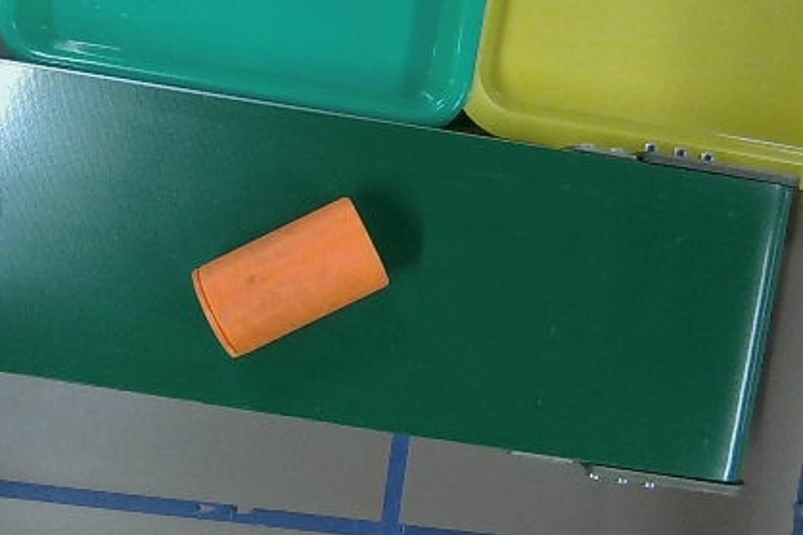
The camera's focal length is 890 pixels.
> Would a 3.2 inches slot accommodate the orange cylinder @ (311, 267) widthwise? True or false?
true
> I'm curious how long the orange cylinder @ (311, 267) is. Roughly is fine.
about 3 inches
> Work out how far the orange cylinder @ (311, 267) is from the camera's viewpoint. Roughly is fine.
about 16 inches
